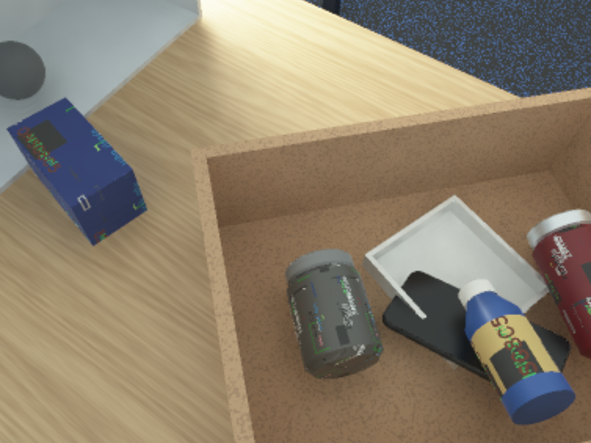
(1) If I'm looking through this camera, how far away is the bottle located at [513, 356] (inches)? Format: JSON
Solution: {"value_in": 16.3}
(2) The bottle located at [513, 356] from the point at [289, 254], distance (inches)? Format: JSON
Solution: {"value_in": 9.0}
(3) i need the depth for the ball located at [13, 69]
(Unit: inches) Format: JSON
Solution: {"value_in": 23.4}
